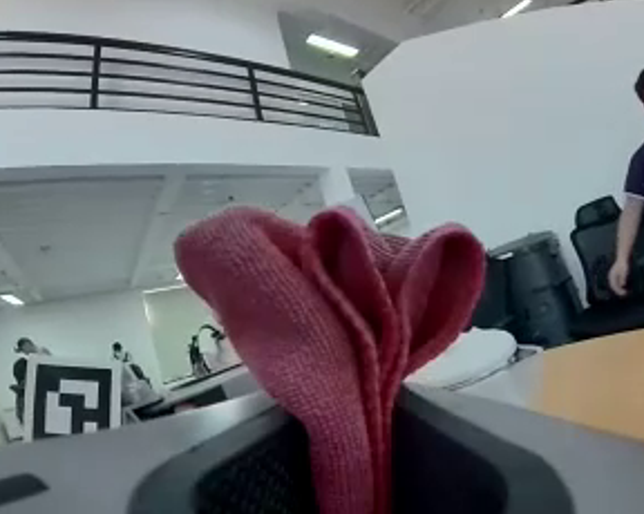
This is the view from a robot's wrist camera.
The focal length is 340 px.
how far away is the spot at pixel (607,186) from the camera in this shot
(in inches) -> Around 82.5 inches
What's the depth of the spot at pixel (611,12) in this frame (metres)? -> Around 1.726 metres
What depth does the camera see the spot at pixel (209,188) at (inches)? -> Around 139.7 inches
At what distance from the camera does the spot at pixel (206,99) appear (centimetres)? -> Around 293.3 centimetres
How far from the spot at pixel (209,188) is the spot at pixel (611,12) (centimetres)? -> Around 416.4 centimetres
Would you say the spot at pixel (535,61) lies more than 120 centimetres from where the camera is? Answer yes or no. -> Yes
